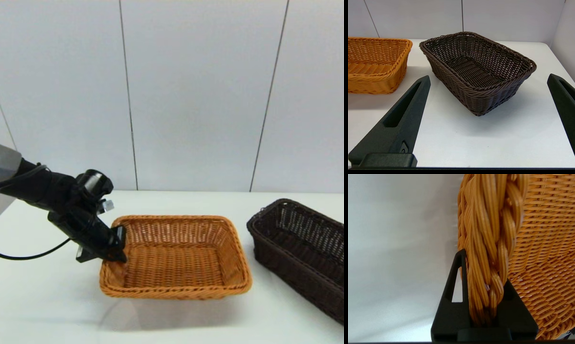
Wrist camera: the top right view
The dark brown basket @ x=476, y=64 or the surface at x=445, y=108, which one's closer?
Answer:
The surface at x=445, y=108.
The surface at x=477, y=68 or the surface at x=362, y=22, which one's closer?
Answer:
The surface at x=477, y=68.
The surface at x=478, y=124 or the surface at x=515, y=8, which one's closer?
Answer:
The surface at x=478, y=124.
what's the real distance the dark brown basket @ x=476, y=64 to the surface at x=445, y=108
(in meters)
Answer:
0.193 m.
